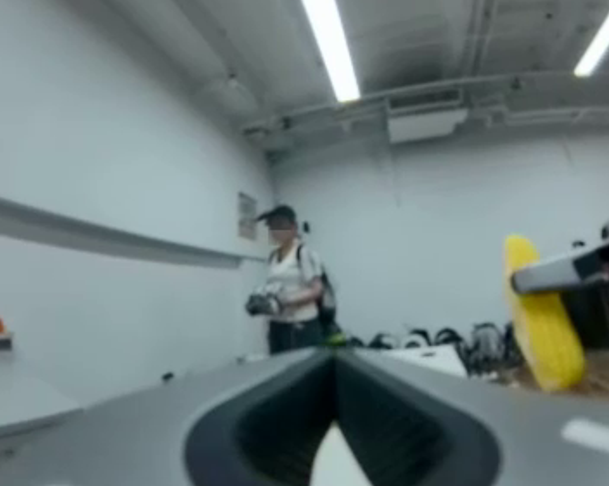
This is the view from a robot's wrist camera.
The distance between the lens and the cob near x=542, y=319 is 0.16m.
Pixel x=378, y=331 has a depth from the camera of 2.99m.
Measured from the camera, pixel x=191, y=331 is 2.16m away.
